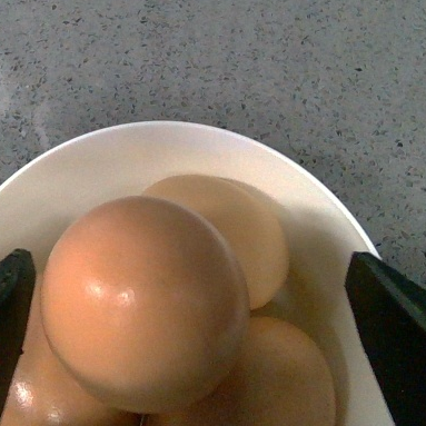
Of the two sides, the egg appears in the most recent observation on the left.
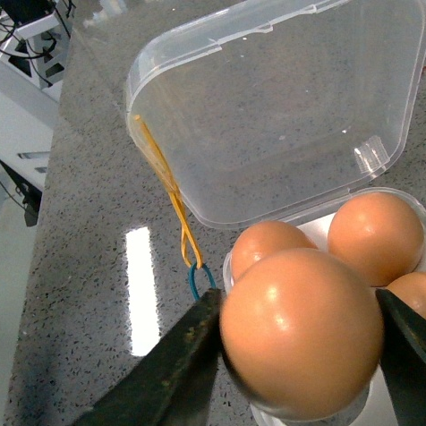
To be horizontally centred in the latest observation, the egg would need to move left.
